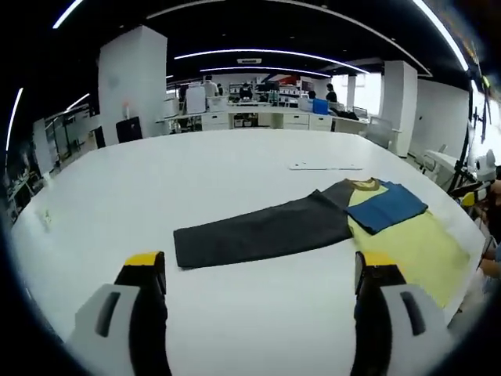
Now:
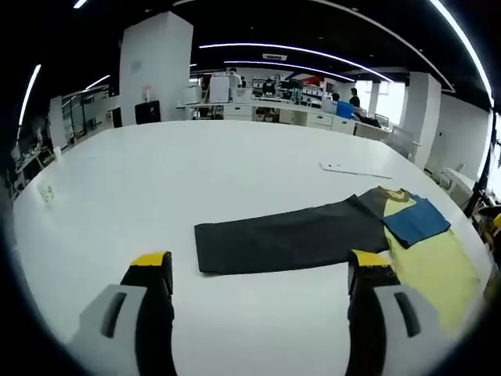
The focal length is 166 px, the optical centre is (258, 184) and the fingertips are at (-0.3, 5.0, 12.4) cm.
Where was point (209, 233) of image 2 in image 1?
[185, 235]
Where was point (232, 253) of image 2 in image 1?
[205, 250]
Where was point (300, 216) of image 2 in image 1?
[262, 215]
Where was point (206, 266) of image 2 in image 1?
[183, 262]
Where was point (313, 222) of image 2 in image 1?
[275, 218]
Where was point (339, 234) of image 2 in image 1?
[301, 227]
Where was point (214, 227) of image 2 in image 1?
[189, 230]
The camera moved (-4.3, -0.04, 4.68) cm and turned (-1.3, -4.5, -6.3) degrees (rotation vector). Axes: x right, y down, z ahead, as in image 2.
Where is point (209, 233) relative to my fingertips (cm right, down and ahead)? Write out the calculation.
Same point in image 1: (185, 235)
Lens distortion: too large to triangulate
Depth by eye ≈ 22.9 cm
Right of the camera ≈ -7.2 cm
Down from the camera ≈ 7.2 cm
Offset = (right, down, depth) − fingertips = (-7.2, 7.2, 22.9) − (-0.3, 5.0, 12.4) = (-6.9, 2.2, 10.5) cm
If I closed now, would that point be between the fingertips? no
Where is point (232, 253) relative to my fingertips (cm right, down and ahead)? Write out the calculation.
Same point in image 1: (205, 250)
Lens distortion: too large to triangulate
Depth by eye ≈ 20.3 cm
Right of the camera ≈ -3.3 cm
Down from the camera ≈ 9.1 cm
Offset = (right, down, depth) − fingertips = (-3.3, 9.1, 20.3) − (-0.3, 5.0, 12.4) = (-3.0, 4.1, 7.9) cm
If I closed now, would that point be between the fingertips? no
